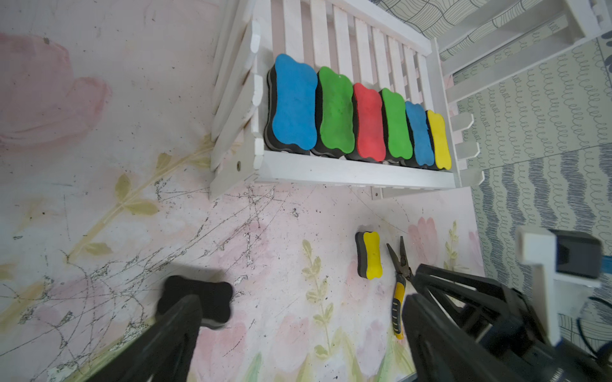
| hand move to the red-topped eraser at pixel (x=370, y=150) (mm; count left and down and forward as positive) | -63, -26, 128 |
